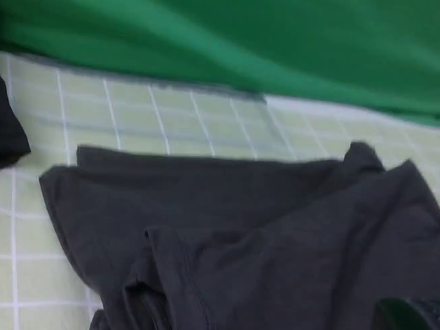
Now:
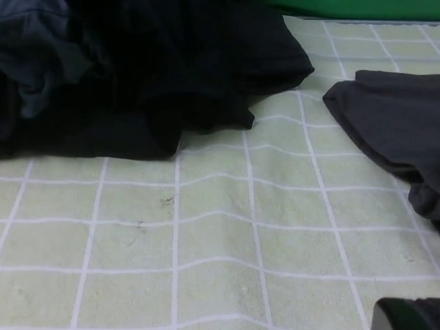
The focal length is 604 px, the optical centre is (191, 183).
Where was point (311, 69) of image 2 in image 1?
[28, 150]
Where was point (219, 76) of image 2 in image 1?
out of view
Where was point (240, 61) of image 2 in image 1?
out of view
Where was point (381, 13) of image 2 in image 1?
[117, 66]
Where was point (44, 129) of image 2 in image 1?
out of view
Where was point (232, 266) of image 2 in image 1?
out of view
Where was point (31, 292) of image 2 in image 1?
out of view
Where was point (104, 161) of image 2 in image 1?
out of view
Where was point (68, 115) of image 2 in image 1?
out of view
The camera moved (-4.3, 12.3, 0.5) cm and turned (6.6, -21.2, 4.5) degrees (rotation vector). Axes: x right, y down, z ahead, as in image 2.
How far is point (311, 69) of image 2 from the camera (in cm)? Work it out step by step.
In image 1: (28, 150)
Lens distortion: small
Corrected for the turn = (28, 150) rotated by (-6.6, 21.2, -4.5) degrees = (256, 224)
Shift in y = 224 − 69 = 155 px
Pixels from centre = 224 − 183 = 41 px
Depth = (focal length × move down − pixels from centre × move ahead) / shift = (604 × 12.3 − 41 × 0.5) / 155 = (7429.2 − 20.5) / 155 = 7408.7 / 155 = 47.8 cm
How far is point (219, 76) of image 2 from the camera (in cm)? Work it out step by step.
In image 1: out of view, so can't triangulate
Depth by eye ≈ 40.7 cm
